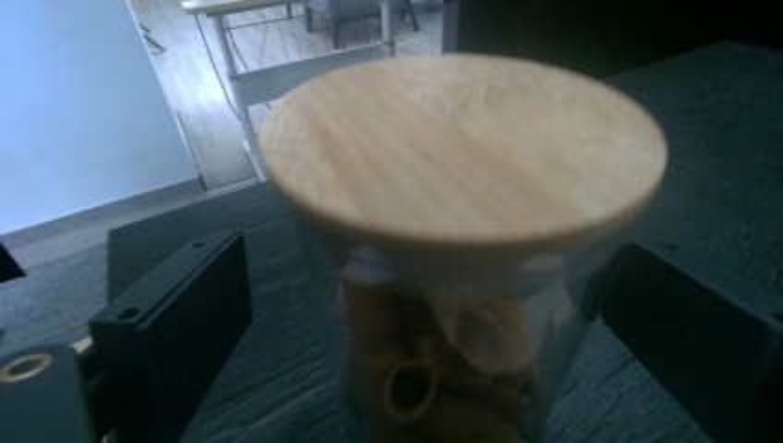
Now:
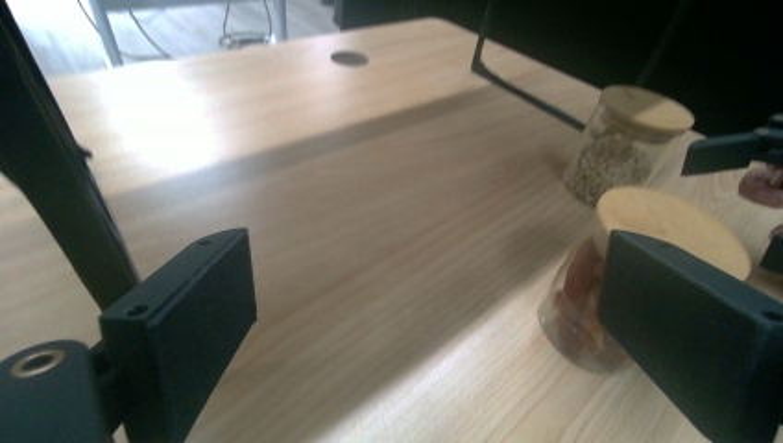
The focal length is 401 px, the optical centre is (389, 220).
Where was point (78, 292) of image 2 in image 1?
out of view
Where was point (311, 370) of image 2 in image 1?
out of view
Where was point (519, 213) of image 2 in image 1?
out of view
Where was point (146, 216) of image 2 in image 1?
out of view
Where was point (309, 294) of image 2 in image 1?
out of view
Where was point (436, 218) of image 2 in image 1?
out of view
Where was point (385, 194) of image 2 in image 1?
out of view
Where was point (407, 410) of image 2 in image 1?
out of view
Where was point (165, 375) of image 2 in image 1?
on the gripper
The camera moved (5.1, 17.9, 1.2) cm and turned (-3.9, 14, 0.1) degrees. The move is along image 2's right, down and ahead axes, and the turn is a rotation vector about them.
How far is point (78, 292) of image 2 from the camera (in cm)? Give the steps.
In image 1: out of view, so can't triangulate
Depth ≈ 22.2 cm
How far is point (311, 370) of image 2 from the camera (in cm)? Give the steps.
In image 1: out of view, so can't triangulate
Depth ≈ 20.6 cm
